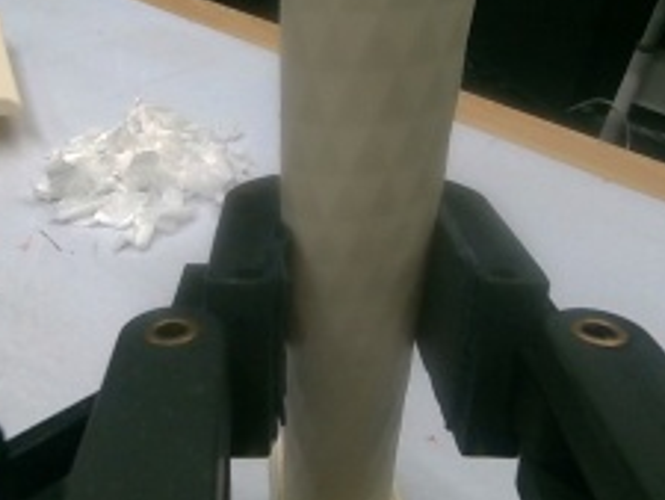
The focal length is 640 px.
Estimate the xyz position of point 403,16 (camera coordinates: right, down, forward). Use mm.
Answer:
(8, -25, 69)

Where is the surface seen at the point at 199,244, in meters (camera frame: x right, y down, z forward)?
(-0.072, -0.004, 0.345)

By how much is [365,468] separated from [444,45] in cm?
8.1

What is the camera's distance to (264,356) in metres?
0.079

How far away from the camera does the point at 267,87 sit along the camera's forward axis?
1.659 ft

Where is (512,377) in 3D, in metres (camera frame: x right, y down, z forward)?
(0.022, 0.016, 0.082)

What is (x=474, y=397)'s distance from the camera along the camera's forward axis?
83 millimetres

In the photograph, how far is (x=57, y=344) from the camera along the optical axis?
0.282 m

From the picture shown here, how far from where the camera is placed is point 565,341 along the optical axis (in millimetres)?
72

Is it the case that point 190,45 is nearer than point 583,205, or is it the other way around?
point 583,205

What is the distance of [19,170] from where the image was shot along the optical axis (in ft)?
1.247

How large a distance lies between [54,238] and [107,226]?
0.028 meters

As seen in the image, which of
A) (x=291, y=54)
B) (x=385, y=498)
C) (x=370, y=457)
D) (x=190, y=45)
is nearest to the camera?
(x=291, y=54)

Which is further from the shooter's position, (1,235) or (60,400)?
(1,235)

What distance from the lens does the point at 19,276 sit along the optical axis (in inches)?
12.25

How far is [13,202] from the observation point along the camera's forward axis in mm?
356

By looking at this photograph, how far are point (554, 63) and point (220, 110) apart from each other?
1.574 meters

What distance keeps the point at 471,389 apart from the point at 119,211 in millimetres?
312

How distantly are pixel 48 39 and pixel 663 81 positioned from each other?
1491 millimetres

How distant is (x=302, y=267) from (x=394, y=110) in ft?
0.088

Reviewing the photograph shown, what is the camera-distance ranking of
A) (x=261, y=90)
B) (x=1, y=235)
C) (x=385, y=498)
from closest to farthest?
(x=385, y=498), (x=1, y=235), (x=261, y=90)

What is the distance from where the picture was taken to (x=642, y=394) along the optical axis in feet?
0.209

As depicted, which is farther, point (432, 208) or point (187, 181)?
point (187, 181)
